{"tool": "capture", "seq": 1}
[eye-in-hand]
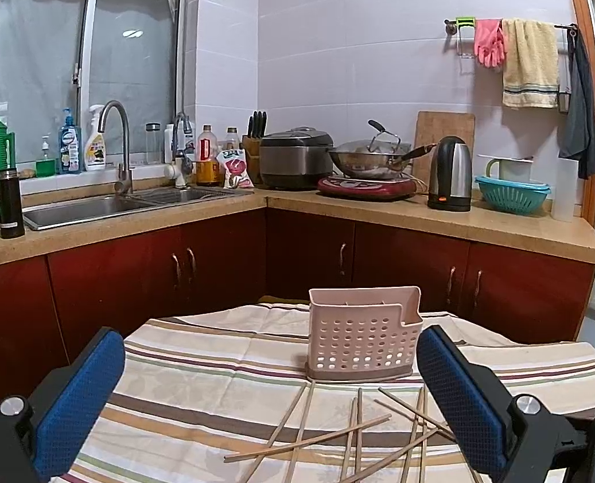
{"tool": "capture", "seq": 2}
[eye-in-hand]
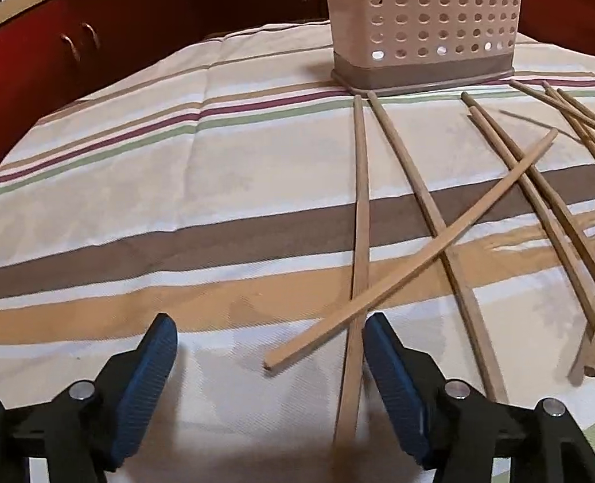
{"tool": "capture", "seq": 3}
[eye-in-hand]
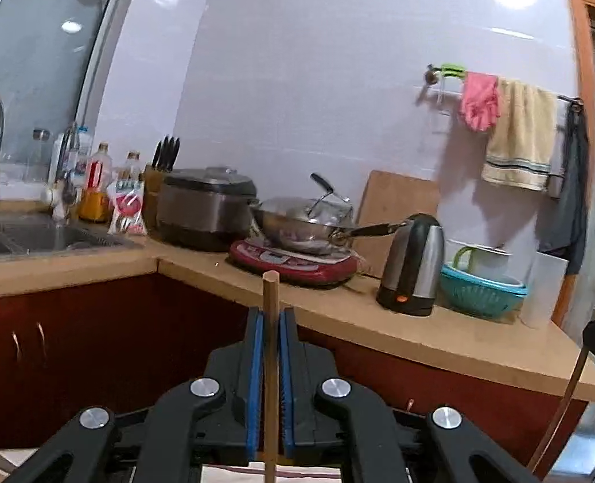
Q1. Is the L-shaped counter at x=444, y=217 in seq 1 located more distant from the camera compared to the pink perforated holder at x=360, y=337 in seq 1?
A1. Yes

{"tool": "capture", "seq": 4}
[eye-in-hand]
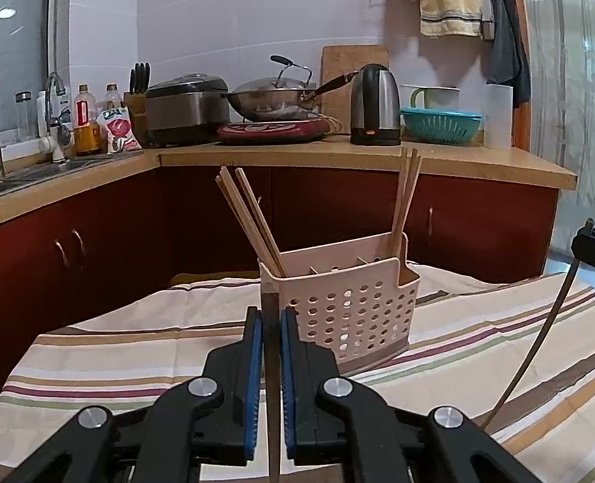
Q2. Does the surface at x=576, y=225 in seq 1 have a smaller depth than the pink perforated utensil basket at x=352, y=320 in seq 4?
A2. No

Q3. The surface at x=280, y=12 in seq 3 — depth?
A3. About 1324 millimetres

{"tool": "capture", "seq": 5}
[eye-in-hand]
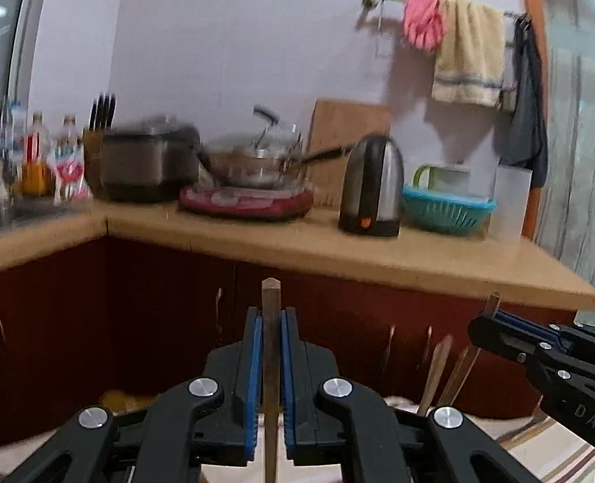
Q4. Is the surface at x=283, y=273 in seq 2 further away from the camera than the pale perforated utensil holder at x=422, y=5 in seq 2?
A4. No

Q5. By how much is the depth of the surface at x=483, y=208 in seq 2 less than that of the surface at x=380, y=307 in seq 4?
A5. 218 millimetres

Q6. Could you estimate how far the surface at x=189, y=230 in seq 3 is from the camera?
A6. About 983 millimetres

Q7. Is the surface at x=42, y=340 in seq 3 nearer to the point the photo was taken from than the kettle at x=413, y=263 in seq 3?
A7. Yes

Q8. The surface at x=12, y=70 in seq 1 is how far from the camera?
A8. About 1004 millimetres

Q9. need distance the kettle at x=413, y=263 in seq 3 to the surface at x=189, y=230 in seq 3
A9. About 614 millimetres

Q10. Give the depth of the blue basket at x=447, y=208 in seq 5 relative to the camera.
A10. About 845 millimetres

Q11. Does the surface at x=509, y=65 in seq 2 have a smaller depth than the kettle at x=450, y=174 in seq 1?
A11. Yes

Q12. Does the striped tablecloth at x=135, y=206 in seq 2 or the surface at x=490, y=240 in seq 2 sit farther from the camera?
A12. The striped tablecloth at x=135, y=206 in seq 2

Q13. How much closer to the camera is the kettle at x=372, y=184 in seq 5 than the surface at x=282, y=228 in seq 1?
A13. 519 millimetres

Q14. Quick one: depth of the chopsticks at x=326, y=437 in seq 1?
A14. About 424 millimetres

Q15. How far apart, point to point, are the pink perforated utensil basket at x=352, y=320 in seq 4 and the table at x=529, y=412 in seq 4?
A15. About 246 millimetres

